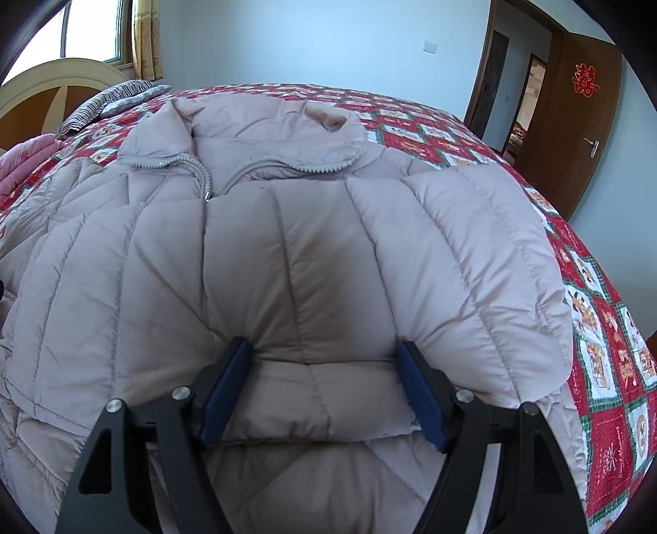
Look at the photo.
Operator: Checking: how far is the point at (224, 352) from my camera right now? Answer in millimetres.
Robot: 90 mm
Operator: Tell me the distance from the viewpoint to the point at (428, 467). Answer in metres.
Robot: 0.071 m
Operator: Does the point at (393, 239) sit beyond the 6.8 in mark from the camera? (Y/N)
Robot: N
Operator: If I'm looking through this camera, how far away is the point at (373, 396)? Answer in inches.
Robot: 3.5 in
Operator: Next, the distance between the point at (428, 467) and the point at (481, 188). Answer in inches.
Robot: 6.8 in
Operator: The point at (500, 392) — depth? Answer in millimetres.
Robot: 78 mm
